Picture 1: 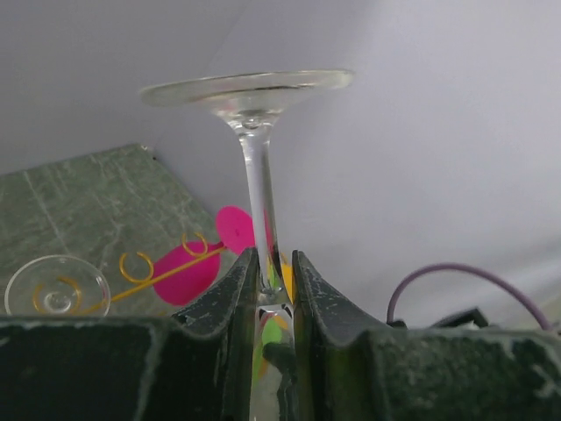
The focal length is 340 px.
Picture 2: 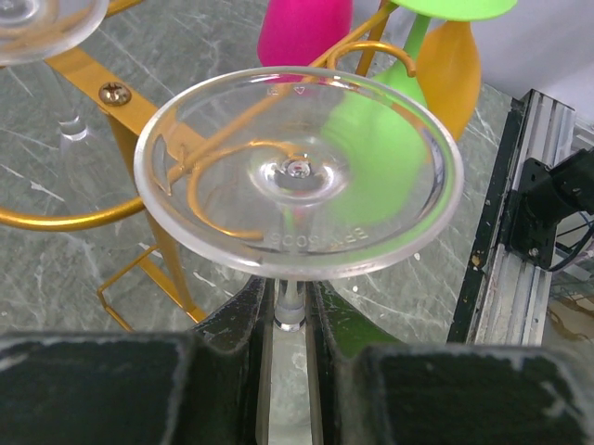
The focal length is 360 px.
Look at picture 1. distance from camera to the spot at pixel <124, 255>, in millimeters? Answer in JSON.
{"result_mm": 712}

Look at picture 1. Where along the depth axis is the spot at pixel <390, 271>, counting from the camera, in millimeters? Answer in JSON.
{"result_mm": 888}

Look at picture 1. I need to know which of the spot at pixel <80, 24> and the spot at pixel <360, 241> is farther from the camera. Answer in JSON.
{"result": "spot at pixel <360, 241>"}

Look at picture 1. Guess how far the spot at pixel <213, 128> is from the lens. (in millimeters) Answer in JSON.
{"result_mm": 922}

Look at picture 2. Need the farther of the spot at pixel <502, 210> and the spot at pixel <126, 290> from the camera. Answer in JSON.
{"result": "spot at pixel <502, 210>"}

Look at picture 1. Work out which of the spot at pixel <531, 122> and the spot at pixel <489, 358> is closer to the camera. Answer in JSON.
{"result": "spot at pixel <489, 358>"}

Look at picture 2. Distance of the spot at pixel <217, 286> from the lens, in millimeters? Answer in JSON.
{"result_mm": 431}

